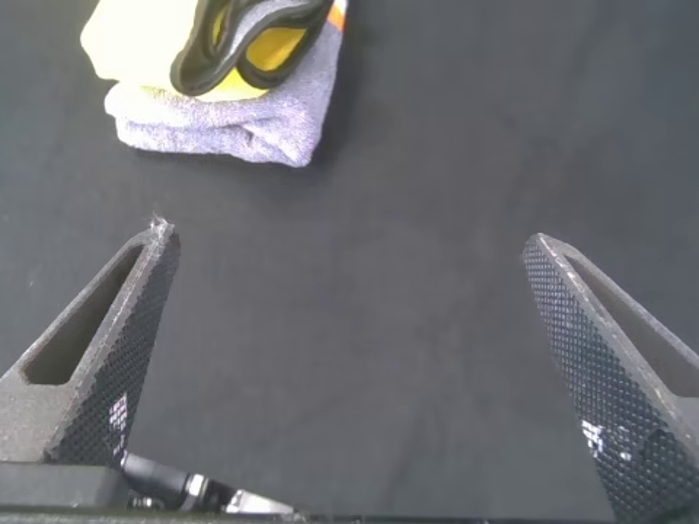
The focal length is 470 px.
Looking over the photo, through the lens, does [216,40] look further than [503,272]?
No

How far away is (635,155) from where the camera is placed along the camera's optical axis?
382 mm

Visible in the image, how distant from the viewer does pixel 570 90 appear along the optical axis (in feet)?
1.284

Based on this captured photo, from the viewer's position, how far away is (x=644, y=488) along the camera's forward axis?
87mm

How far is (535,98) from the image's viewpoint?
0.389 meters

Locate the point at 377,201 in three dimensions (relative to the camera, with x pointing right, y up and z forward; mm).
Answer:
(21, 47, 370)

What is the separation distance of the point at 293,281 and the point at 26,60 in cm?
30.4

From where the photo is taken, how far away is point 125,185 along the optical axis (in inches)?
14.52

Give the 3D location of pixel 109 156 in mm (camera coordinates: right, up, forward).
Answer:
(-197, 87, 373)

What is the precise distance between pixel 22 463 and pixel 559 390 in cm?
35.2

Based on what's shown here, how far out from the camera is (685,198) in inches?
14.82

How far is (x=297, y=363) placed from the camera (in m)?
0.348

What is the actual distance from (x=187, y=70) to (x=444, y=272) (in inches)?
8.82

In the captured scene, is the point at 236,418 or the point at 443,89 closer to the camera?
the point at 236,418

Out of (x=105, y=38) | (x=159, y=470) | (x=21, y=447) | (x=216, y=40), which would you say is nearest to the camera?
(x=21, y=447)

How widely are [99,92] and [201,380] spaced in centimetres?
25.6

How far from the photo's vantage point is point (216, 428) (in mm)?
338

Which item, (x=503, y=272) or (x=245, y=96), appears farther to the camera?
(x=503, y=272)

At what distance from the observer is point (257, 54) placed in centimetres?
29.8

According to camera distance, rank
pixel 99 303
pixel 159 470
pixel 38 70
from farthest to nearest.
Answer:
pixel 38 70
pixel 159 470
pixel 99 303

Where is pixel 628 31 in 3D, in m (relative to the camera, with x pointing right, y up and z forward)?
(0.225, 0.187, 0.402)

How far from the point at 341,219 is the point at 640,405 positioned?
29.2 centimetres

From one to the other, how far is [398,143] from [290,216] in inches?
4.06
